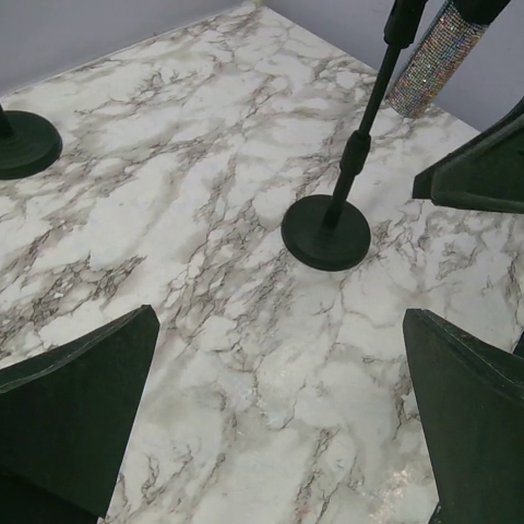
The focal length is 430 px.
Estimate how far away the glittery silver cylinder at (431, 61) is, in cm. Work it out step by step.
Real span ≈ 3.6 cm
Edges: (415, 50), (452, 75)
Span in the image = √((452 − 415)² + (75 − 50)²) = 45 px
Distance = focal length × real span / span in the image = 430 × 3.6 / 45 = 34.4 cm
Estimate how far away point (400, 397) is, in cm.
42.6
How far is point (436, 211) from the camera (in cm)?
59.0
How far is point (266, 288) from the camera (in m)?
0.47
